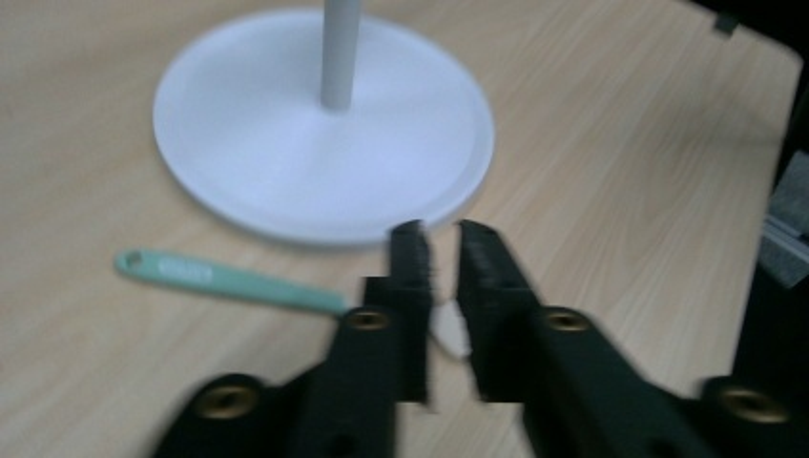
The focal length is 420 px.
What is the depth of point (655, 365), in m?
0.214
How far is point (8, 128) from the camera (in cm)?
22.6
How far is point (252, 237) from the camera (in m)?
0.213
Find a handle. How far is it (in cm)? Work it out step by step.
Position in the image: (178, 271)
Edge pixels: (117, 259), (344, 304)
Apparent size = √((344 − 117)² + (304 − 259)²) = 231 px
Real size ≈ 10.6 cm
Depth = focal length × real size ÷ apparent size = 420 × 10.6 ÷ 231 = 19.3 cm
